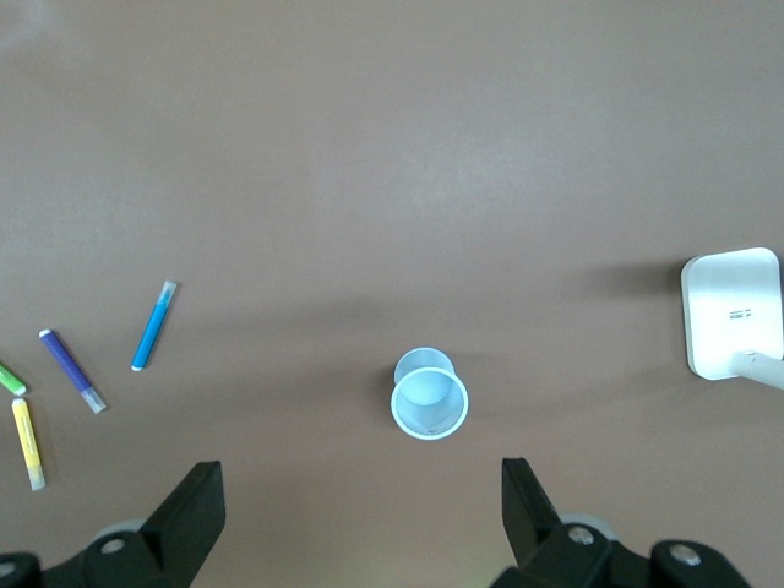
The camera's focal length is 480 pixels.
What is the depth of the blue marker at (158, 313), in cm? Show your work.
Physical size ≈ 13.3 cm
Edges: (136, 370), (172, 281)
Size in the image = sqrt((172 - 136)^2 + (370 - 281)^2) = 96 px
Distance = focal length * physical size / size in the image = 480 * 13.3 / 96 = 66.5 cm
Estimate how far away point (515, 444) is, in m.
0.66
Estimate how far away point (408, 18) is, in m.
0.59
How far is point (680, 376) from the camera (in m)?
0.65
